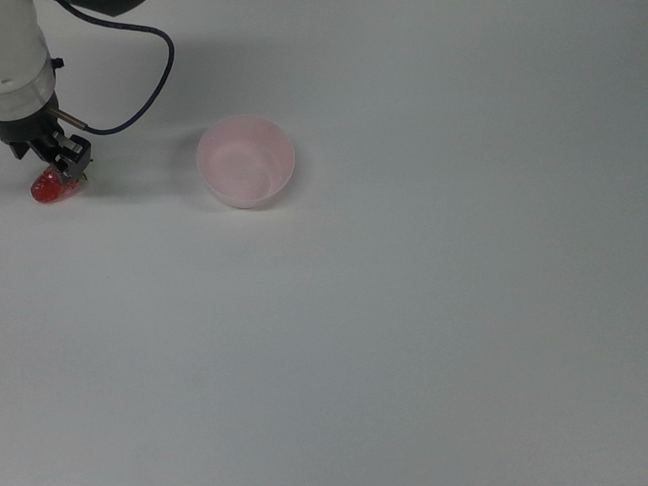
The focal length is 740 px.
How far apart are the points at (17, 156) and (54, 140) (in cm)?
12.4
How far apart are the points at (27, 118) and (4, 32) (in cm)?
13.4
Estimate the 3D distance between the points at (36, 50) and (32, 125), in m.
0.098
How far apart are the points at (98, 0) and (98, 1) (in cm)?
0.1
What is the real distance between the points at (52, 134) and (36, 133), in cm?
2.4
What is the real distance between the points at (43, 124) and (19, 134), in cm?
2.4
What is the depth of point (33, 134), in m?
0.725
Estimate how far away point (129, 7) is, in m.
0.642
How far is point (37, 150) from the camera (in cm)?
77.4
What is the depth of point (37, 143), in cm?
76.9
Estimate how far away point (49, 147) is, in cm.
76.5
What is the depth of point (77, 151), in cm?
75.8
